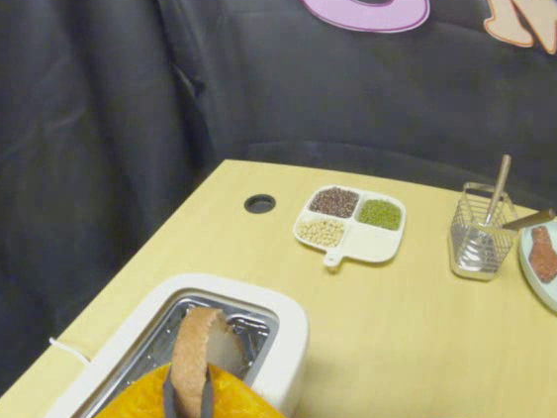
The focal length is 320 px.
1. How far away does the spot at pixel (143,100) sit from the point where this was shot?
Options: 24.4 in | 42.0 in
24.4 in
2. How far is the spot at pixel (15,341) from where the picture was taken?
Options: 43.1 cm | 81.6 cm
43.1 cm
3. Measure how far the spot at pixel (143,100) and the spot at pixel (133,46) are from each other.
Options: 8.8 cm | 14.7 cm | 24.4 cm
14.7 cm
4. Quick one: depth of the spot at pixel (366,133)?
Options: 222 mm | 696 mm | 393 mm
696 mm
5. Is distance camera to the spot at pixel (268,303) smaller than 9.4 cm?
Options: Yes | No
No
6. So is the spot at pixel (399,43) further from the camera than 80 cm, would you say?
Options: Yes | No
No
